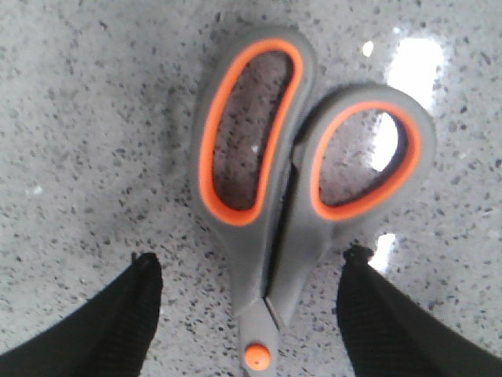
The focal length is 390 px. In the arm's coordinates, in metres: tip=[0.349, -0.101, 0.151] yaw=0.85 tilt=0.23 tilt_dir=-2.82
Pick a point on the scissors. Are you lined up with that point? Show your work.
Scissors: pixel (288, 227)
Spot straight below the gripper: (263, 247)
Error right in the picture ~ 0.008 m
Error up in the picture ~ 0.009 m
Picture right, in the arm's axes = (cos(yaw), sin(yaw)) = (cos(0.85), sin(0.85)) = (0.660, 0.751)
Picture up, in the arm's axes = (-sin(yaw), cos(yaw)) = (-0.751, 0.660)
Move = error right * picture right + error up * picture up = 0.008 * (0.660, 0.751) + 0.009 * (-0.751, 0.660) = (-0.001, 0.012) m
Goal = tip + move = (0.349, -0.101) + (-0.001, 0.012) = (0.348, -0.089) m
Length of the move = sqrt((-0.001)**2 + 0.012**2) = 0.012 m
Lined up (within 0.02 m)? 0.012 < 0.02, so yes
